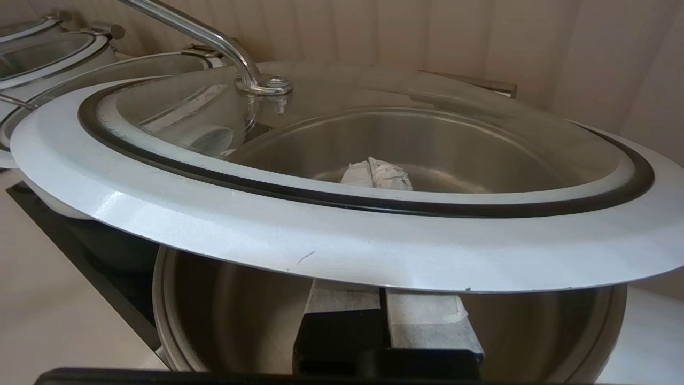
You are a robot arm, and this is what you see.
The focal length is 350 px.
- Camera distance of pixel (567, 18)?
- about 0.338 meters
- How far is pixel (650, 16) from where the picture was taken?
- about 0.295 meters
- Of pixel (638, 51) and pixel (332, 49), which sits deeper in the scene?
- pixel (332, 49)
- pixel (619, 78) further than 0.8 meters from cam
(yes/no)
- no
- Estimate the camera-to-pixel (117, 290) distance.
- about 0.372 meters
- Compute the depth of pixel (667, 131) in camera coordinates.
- about 0.335 meters
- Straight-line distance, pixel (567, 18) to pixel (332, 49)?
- about 0.331 meters
